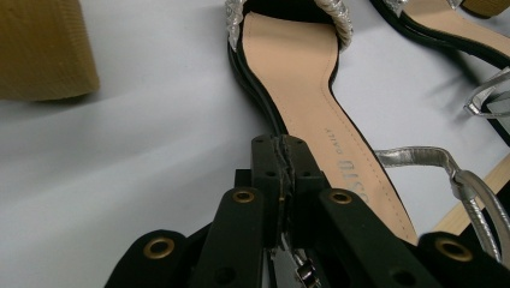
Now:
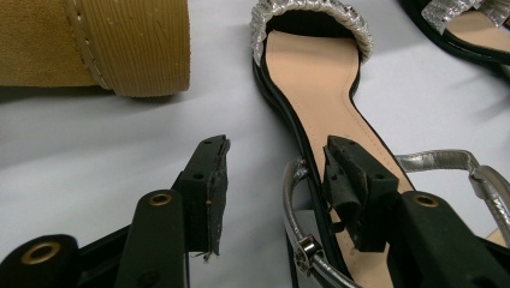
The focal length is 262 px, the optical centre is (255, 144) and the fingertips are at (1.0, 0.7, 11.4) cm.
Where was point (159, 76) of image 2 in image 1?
[40, 79]
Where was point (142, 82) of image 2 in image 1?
[19, 86]
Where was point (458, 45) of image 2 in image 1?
[415, 28]
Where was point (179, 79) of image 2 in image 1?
[74, 81]
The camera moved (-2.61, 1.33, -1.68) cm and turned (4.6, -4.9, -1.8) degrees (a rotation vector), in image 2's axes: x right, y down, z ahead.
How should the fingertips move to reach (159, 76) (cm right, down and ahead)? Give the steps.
In image 1: (40, 79)
Lens distortion: small
Corrected for the turn = (40, 79) rotated by (-4.6, 4.9, 1.8) degrees = (80, 98)
Disparity in x = 80 - 159 = -79 px
Pixels from centre = 80 - 255 = -175 px
Depth = (focal length * move right - pixels from centre * move ahead) / disparity = (262 * (-2.61) - (-175) * (-1.68)) / (-79) = (-683.82 - 294) / (-79) = -977.82 / (-79) = 12.4 cm
Right of the camera = (x - centre x) * depth / focal length = (159 - 255) * 12.4 / 262 = -4.5 cm
Down from the camera = (y - centre y) * depth / focal length = (76 - 144) * 12.4 / 262 = -3.2 cm
Offset = (right, down, depth) - fingertips = (-4.5, -3.2, 12.4) - (1.0, 0.7, 11.4) = (-5.5, -3.9, 1.0) cm
Between the fingers? no
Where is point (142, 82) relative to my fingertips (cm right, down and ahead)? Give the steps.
In image 1: (19, 86)
Lens distortion: small
Corrected for the turn = (19, 86) rotated by (-4.6, 4.9, 1.8) degrees = (61, 104)
Disparity in x = 61 - 142 = -81 px
Pixels from centre = 61 - 255 = -194 px
Depth = (focal length * move right - pixels from centre * move ahead) / disparity = (262 * (-2.61) - (-194) * (-1.68)) / (-81) = (-683.82 - 325.92) / (-81) = -1009.74 / (-81) = 12.5 cm
Right of the camera = (x - centre x) * depth / focal length = (142 - 255) * 12.5 / 262 = -5.4 cm
Down from the camera = (y - centre y) * depth / focal length = (82 - 144) * 12.5 / 262 = -3.0 cm
Offset = (right, down, depth) - fingertips = (-5.4, -3.0, 12.5) - (1.0, 0.7, 11.4) = (-6.4, -3.7, 1.1) cm
Between the fingers? no
